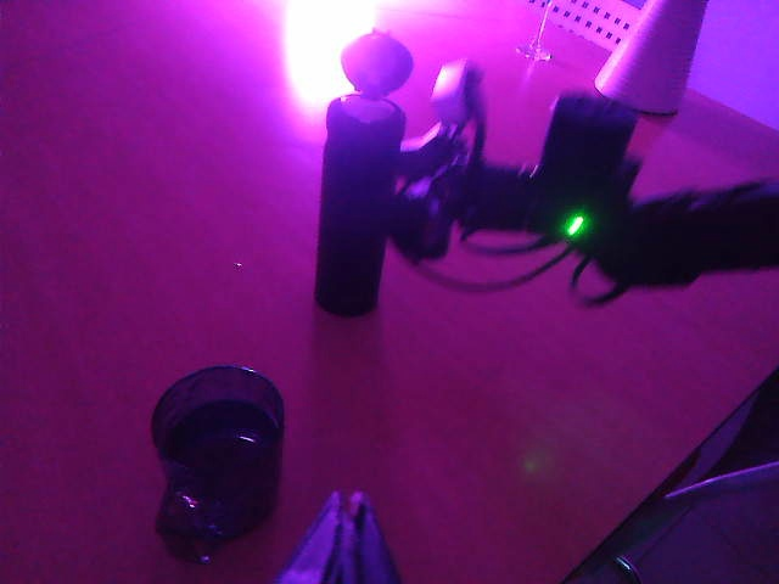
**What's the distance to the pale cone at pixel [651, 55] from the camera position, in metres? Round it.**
0.99m

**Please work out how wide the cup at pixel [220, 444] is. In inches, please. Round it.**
3in

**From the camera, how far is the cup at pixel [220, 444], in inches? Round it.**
16in

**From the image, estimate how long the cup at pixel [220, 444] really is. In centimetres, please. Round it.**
12cm

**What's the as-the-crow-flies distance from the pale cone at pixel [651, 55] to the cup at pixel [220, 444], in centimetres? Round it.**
99cm

